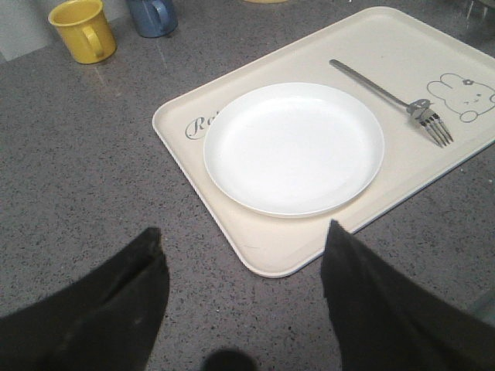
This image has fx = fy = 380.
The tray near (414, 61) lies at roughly 0.479 m from the camera.
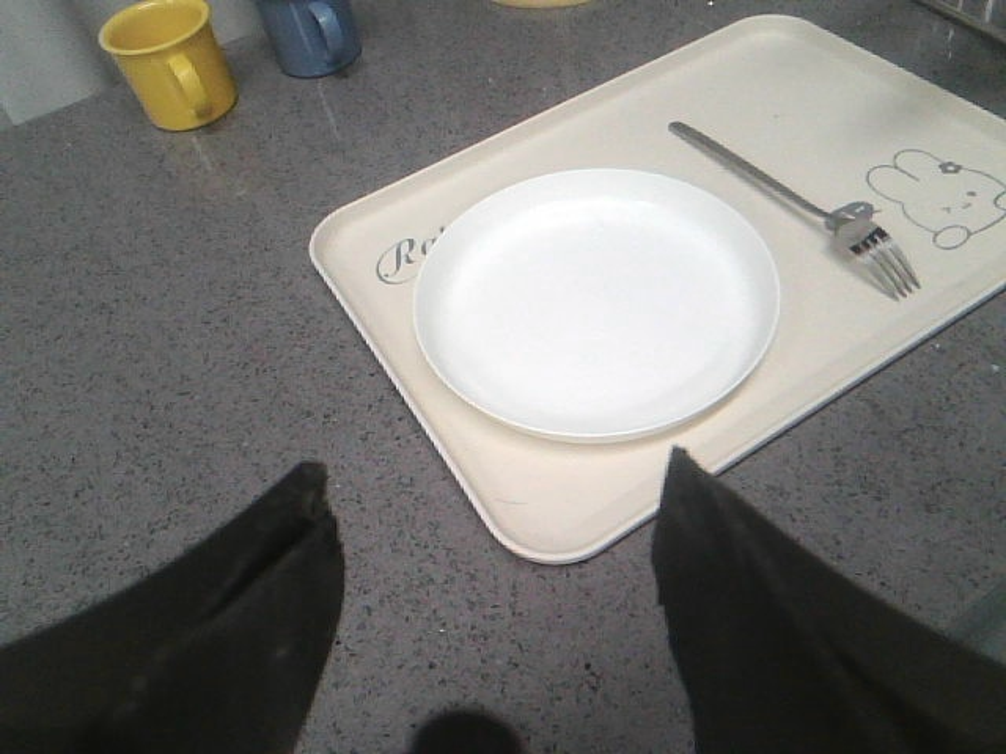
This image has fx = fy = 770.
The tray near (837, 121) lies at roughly 0.482 m from the camera.
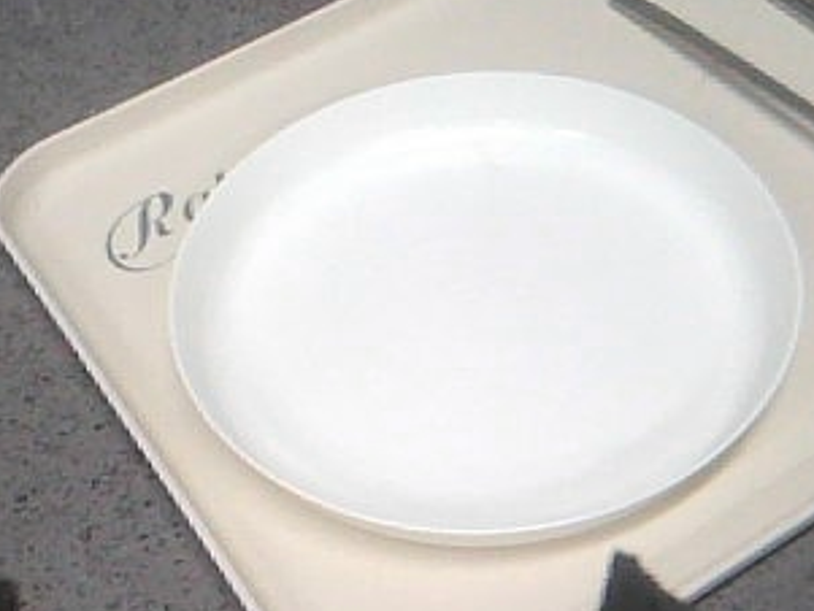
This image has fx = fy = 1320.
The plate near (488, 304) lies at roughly 0.406 m from the camera.
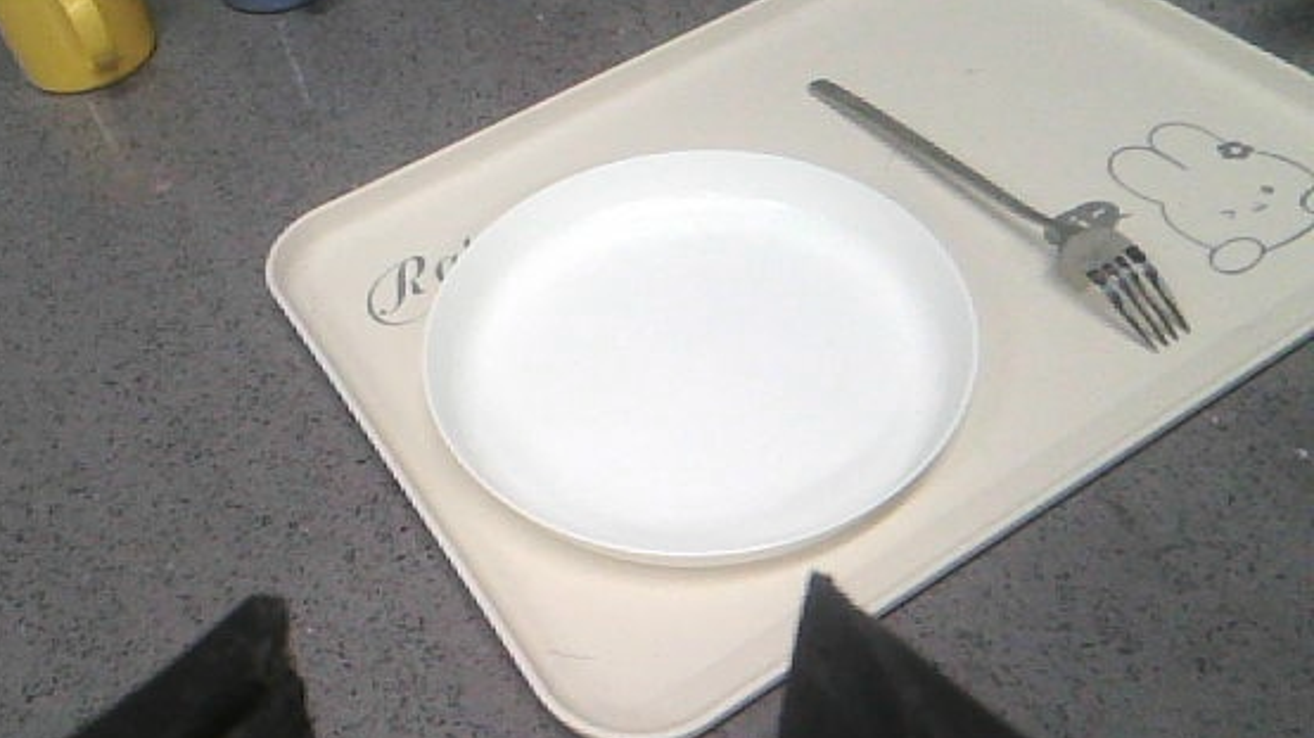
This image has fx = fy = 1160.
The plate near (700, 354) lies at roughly 0.406 m from the camera.
